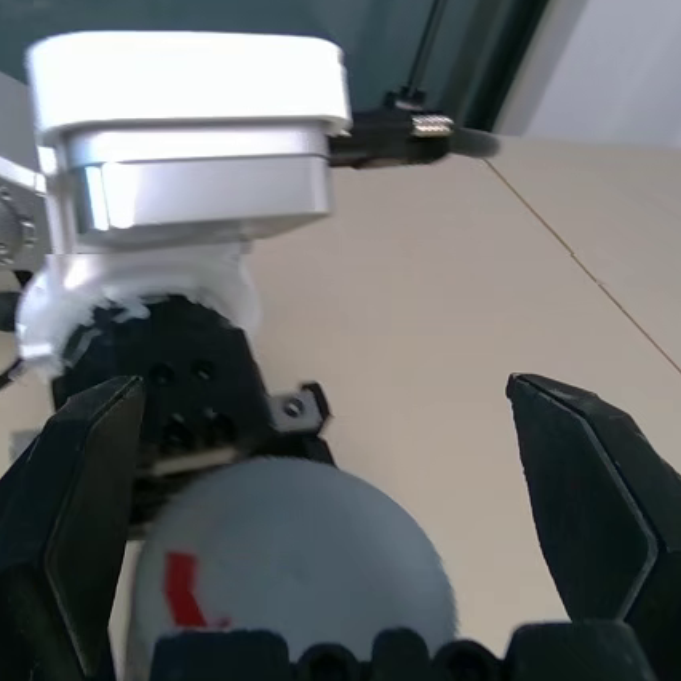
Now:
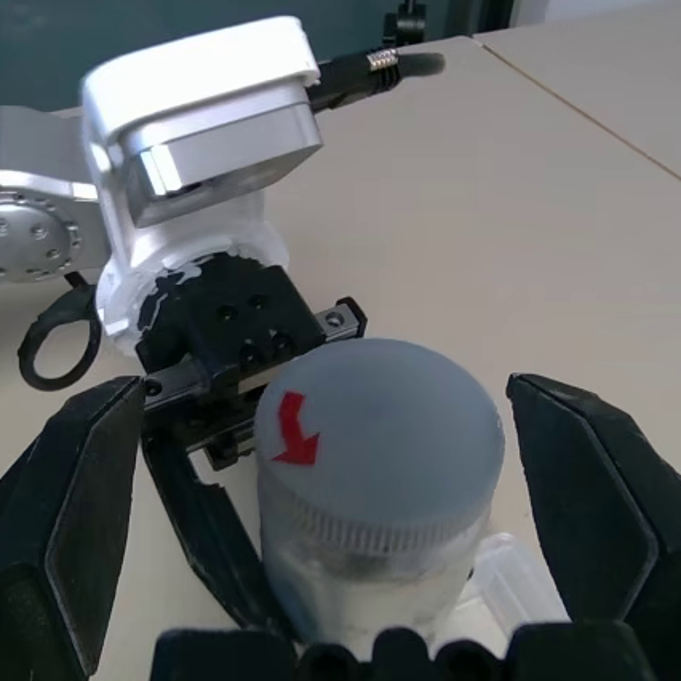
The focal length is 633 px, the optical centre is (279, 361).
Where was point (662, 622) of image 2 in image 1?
on the gripper
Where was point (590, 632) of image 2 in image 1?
on the gripper
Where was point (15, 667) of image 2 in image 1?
on the gripper
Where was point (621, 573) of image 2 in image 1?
on the gripper
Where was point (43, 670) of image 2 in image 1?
on the gripper
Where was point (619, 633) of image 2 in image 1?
on the gripper
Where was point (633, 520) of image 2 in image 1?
on the gripper
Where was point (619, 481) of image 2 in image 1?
on the gripper
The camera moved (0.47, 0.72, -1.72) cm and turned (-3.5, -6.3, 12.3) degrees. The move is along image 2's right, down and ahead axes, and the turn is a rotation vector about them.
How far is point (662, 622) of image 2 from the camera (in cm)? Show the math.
In image 1: it moves with the camera, so can't triangulate
Estimated depth ≈ 7.8 cm
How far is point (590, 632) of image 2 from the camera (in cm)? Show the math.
In image 1: it moves with the camera, so can't triangulate
Estimated depth ≈ 6.2 cm
